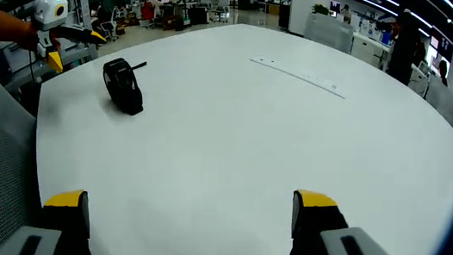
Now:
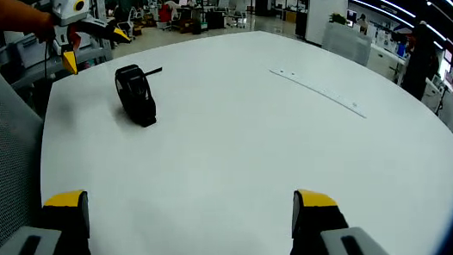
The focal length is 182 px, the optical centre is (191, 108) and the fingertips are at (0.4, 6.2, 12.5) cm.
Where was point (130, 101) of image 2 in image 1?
[118, 92]
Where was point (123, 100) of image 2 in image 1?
[111, 92]
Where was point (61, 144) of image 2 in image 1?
[55, 141]
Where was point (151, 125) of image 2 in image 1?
[139, 114]
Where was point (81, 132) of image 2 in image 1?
[73, 125]
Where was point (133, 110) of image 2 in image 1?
[121, 101]
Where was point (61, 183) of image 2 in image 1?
[57, 180]
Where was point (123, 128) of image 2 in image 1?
[113, 119]
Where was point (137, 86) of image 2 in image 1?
[124, 78]
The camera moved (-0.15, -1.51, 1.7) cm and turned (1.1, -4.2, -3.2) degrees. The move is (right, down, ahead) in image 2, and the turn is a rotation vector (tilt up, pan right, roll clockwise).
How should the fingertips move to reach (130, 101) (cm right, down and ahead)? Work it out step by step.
Same point in image 1: (118, 92)
Lens distortion: small
With the camera's turn undone = (118, 92) rotated by (-1.1, 4.2, 3.2) degrees = (134, 92)
Disparity in y = 92 − 101 = -9 px, too small to triangulate
Depth by eye ≈ 28.3 cm
Right of the camera ≈ -9.8 cm
Down from the camera ≈ -1.1 cm
From the fingertips = (right, down, depth) − fingertips = (-9.8, -1.1, 28.3) − (0.4, 6.2, 12.5) = (-10.2, -7.3, 15.8) cm
Is that point where the fingertips would close? no
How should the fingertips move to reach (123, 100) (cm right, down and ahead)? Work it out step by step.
Same point in image 1: (111, 92)
Lens distortion: small
With the camera's turn undone = (111, 92) rotated by (-1.1, 4.2, 3.2) degrees = (127, 92)
Disparity in y = 92 − 100 = -8 px, too small to triangulate
Depth by eye ≈ 31.3 cm
Right of the camera ≈ -12.2 cm
Down from the camera ≈ -1.4 cm
From the fingertips = (right, down, depth) − fingertips = (-12.2, -1.4, 31.3) − (0.4, 6.2, 12.5) = (-12.6, -7.6, 18.8) cm
Is that point where the fingertips would close? no
